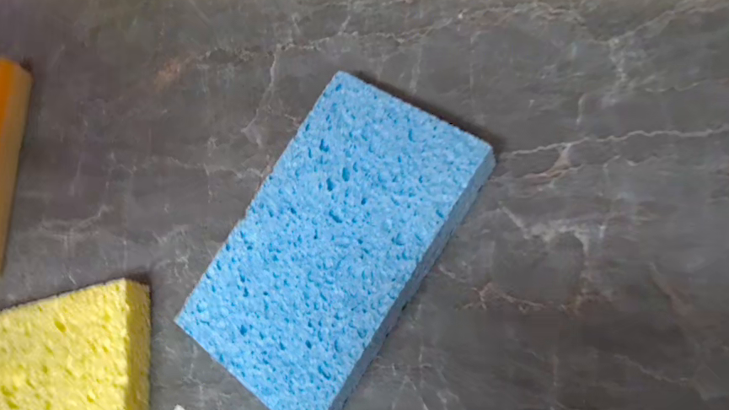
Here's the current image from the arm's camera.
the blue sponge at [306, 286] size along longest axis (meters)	0.119
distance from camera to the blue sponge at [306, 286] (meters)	0.216
